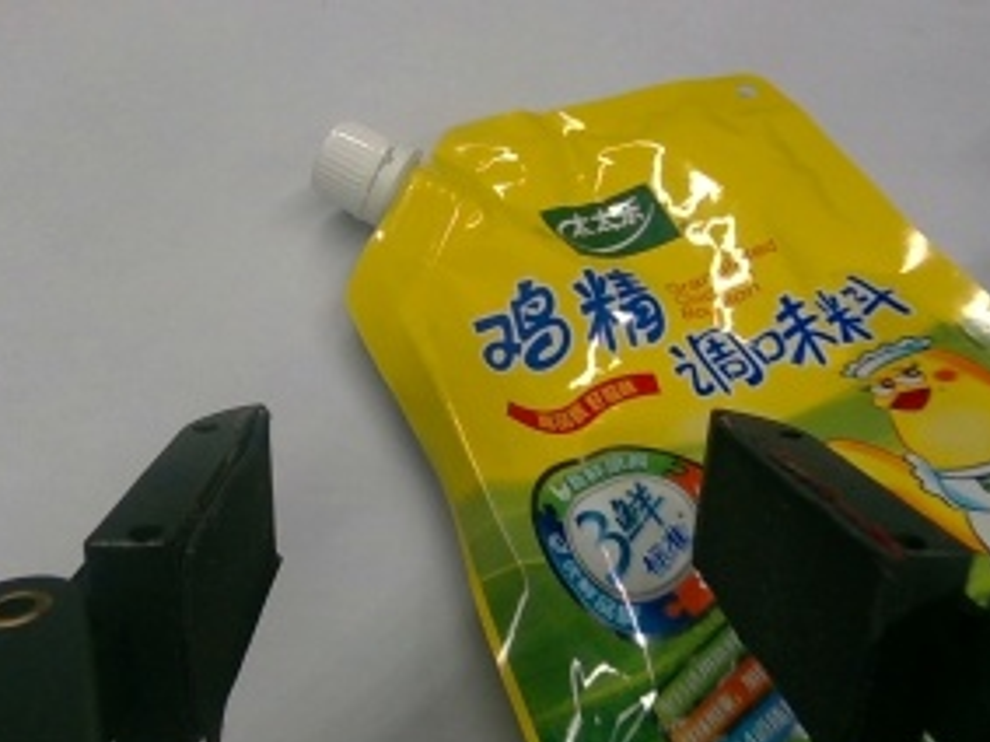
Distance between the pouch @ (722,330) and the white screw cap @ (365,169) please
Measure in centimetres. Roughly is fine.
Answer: 9 cm
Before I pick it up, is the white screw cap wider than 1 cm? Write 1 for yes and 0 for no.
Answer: 1
